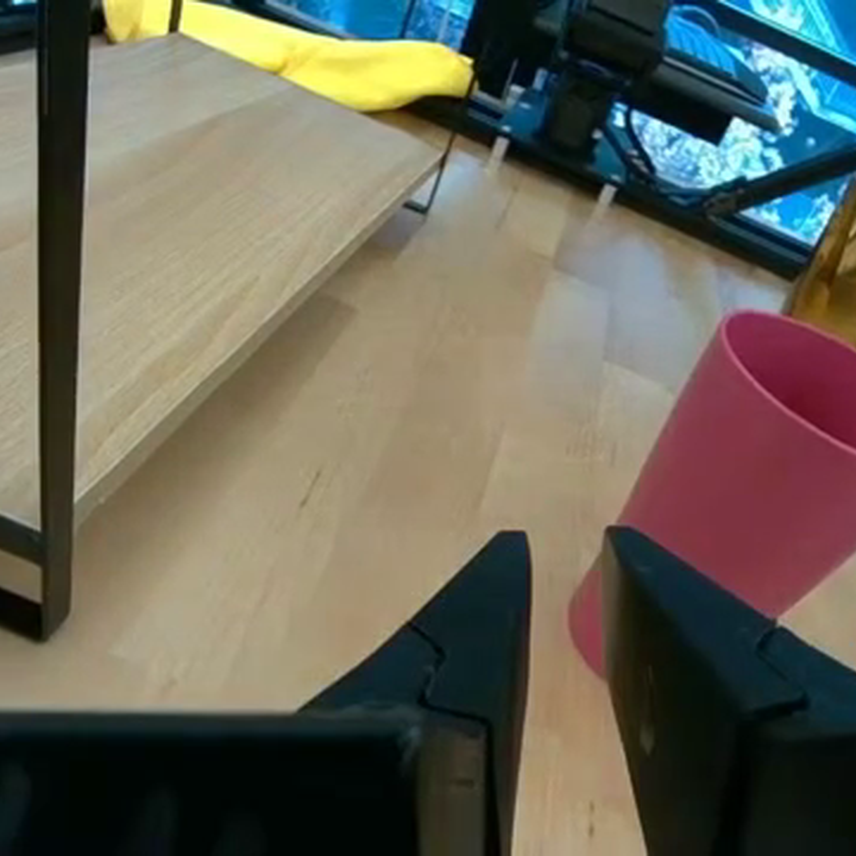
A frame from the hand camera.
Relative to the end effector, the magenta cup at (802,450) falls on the right.
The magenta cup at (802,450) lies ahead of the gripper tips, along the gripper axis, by 9 centimetres.
